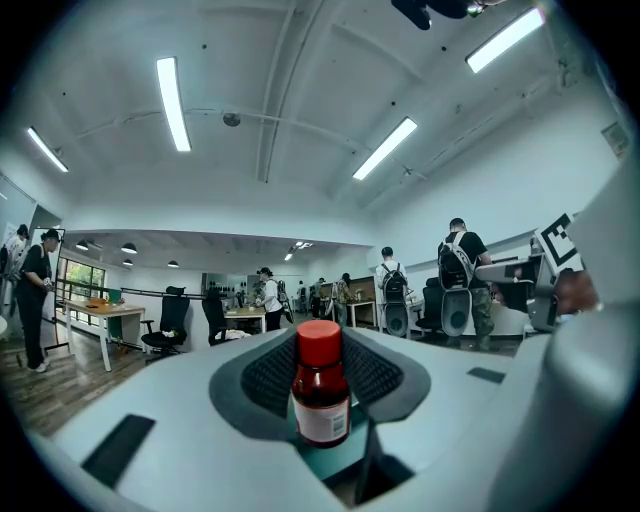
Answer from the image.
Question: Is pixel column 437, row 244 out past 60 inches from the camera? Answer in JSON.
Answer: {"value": true}

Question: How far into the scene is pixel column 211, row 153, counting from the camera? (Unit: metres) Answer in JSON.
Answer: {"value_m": 2.149}

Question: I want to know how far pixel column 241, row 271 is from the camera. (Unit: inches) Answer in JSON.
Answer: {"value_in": 199.6}

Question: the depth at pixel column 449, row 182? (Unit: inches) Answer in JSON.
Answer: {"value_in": 81.2}

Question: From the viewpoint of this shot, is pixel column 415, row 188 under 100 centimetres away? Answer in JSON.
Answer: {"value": false}

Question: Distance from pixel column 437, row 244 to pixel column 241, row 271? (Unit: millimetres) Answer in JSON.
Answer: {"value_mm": 5699}

